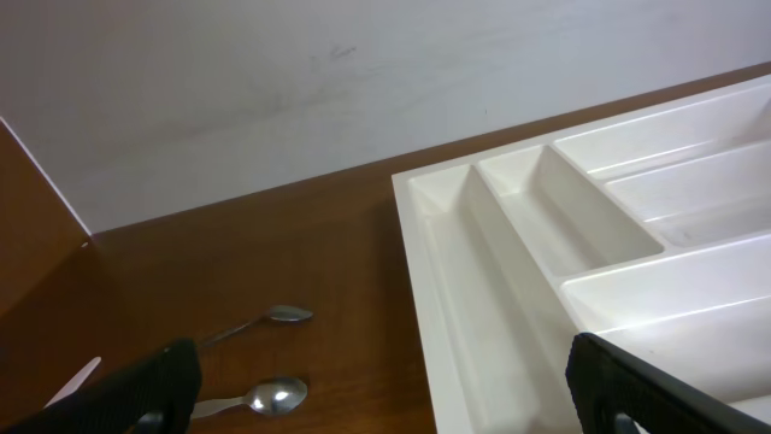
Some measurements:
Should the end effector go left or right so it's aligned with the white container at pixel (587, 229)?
Right
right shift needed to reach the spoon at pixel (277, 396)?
No
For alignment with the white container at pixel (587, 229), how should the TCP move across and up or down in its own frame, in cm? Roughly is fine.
Right 18 centimeters; down 9 centimeters
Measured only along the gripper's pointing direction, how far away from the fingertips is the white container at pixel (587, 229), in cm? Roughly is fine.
Roughly 24 centimeters
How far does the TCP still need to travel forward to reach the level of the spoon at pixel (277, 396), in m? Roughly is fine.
Roughly 0.12 meters
